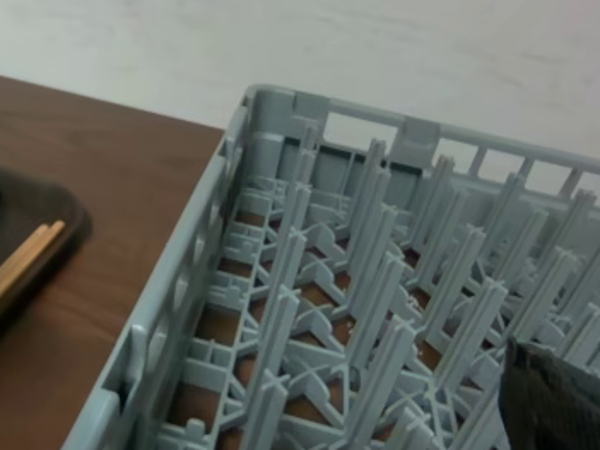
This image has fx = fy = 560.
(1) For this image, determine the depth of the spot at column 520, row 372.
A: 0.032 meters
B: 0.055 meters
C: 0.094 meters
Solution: C
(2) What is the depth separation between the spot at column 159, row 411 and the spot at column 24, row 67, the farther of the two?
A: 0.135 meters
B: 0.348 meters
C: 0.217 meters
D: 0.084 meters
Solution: B
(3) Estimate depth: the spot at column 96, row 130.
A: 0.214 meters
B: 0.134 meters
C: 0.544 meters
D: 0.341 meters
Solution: C
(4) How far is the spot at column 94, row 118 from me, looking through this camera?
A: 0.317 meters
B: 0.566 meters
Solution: B
